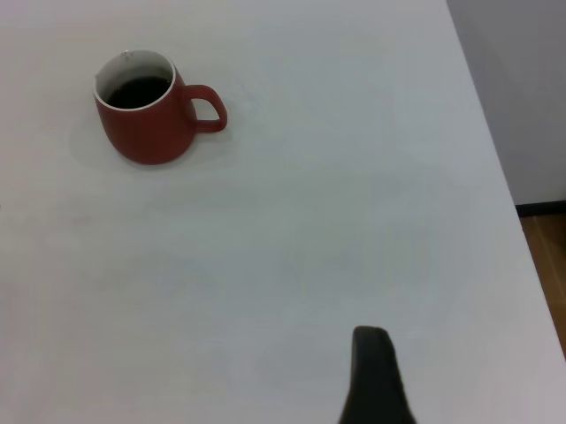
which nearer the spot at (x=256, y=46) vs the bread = not found
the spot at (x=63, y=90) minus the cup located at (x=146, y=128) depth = 10 centimetres
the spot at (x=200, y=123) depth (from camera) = 59 centimetres
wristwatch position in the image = no wristwatch in this image
